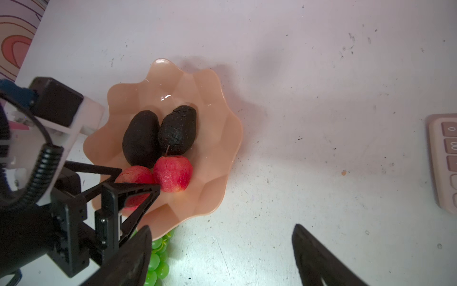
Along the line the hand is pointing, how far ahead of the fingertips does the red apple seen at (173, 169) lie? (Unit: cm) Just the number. 13.8
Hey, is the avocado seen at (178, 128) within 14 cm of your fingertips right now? No
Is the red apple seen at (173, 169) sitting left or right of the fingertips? left
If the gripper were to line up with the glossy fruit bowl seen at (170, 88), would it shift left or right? left
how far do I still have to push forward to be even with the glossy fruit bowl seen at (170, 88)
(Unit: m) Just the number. 0.248
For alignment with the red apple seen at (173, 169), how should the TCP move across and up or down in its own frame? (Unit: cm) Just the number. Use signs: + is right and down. [-6.9, 5.6]
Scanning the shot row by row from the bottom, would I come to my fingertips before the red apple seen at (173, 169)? Yes
